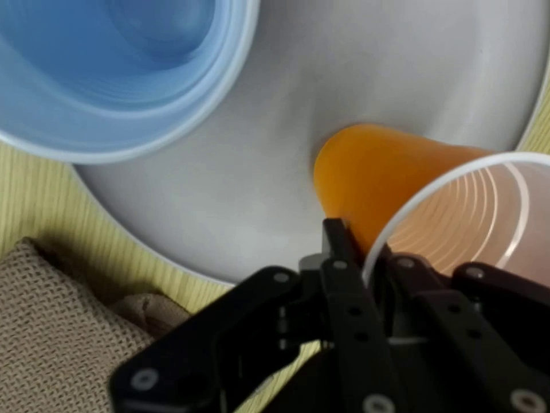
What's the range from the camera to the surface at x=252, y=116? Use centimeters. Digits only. 23.3
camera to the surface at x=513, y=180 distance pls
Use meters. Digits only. 0.174
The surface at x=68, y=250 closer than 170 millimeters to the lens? no
